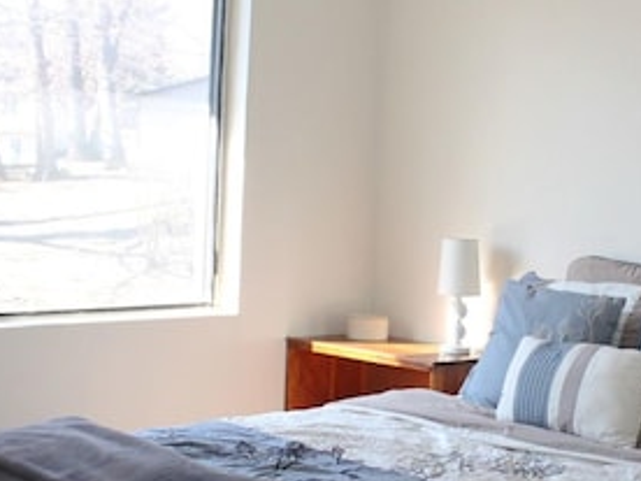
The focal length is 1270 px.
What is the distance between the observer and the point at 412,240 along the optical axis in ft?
15.5

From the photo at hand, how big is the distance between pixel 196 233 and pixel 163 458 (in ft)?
6.36

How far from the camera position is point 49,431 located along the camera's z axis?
287 cm

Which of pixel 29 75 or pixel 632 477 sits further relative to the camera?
pixel 29 75

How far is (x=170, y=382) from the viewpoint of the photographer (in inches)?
168

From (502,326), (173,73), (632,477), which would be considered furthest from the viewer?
(173,73)

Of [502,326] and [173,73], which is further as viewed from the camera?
[173,73]

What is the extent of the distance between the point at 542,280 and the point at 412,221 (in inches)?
30.4

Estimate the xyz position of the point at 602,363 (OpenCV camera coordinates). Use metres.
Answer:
(0.73, 0.32, 3.21)

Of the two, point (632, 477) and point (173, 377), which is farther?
point (173, 377)

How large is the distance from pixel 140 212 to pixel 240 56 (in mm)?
641

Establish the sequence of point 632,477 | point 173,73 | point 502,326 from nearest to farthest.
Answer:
point 632,477 → point 502,326 → point 173,73

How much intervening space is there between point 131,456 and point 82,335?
1.44 m

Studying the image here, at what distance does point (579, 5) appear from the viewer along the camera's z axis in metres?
4.13

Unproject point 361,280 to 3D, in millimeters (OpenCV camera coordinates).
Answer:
(156, 151, 4830)

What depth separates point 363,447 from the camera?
10.0 feet

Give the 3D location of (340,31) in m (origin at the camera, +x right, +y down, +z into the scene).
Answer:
(0.08, -0.76, 4.68)

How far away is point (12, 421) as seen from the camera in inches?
153

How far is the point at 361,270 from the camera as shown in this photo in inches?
190

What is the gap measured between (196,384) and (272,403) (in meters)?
0.35

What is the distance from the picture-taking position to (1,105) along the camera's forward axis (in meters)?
3.96

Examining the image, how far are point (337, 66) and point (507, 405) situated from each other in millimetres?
1755

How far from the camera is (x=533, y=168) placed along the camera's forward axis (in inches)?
168
